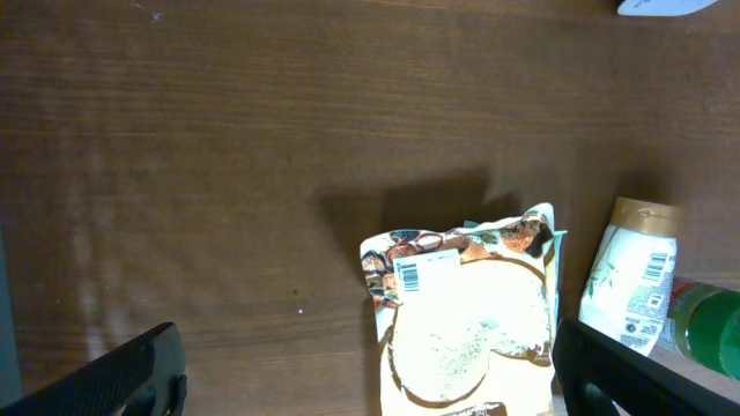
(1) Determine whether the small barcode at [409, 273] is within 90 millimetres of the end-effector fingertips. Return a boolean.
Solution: False
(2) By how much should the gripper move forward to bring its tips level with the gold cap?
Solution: 199 millimetres
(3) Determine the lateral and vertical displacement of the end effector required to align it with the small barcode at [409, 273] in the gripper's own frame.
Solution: 29 millimetres right and 94 millimetres down
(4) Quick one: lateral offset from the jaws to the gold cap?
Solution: 229 millimetres right
